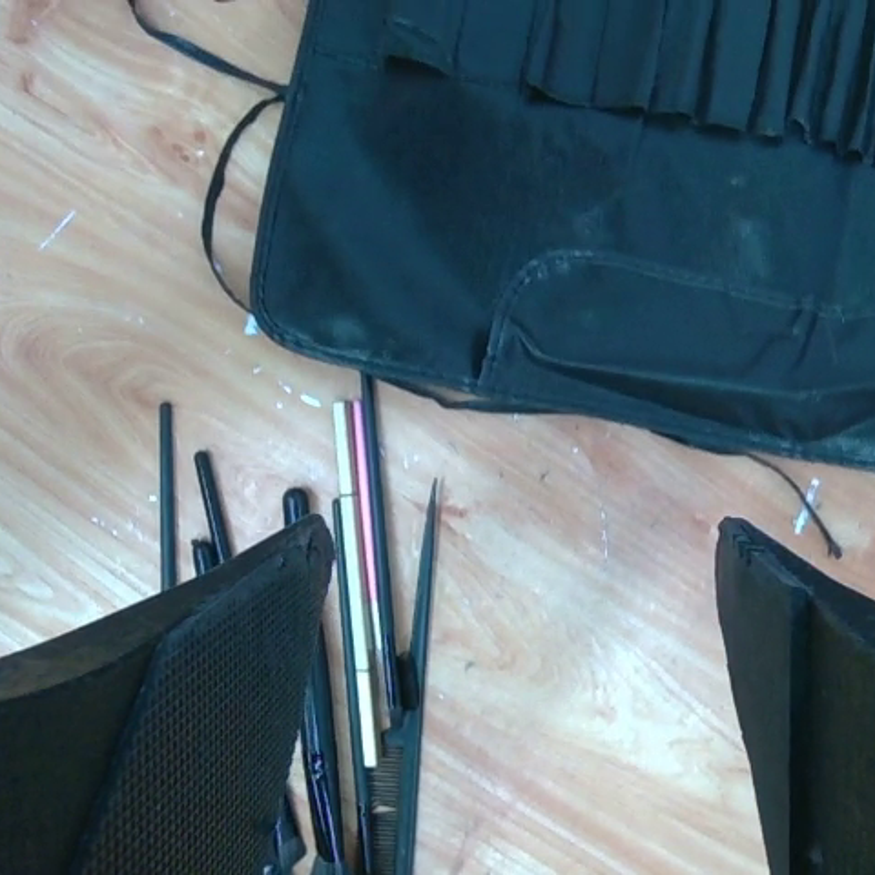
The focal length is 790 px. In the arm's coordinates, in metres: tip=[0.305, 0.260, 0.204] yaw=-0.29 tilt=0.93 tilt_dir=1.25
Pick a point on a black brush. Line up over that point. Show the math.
Black brush: at (394, 784)
Where the gripper would land: (522, 507)
Gap right in the image ~ -0.054 m
Gap up in the image ~ -0.117 m
Image right, in the arm's axes = (cos(yaw), sin(yaw)) = (cos(-0.29), sin(-0.29)) = (0.958, -0.286)
Image up, in the arm's axes = (-sin(yaw), cos(yaw)) = (0.286, 0.958)
Move = gap right * image right + gap up * image up = -0.054 * (0.958, -0.286) + (-0.117) * (0.286, 0.958) = (-0.085, -0.097) m
New position = tip + move = (0.305, 0.260) + (-0.085, -0.097) = (0.220, 0.163) m
Length of the move = sqrt((-0.085)**2 + (-0.097)**2) = 0.129 m
Lined up already (within 0.02 m)? 0.129 >= 0.02, so no
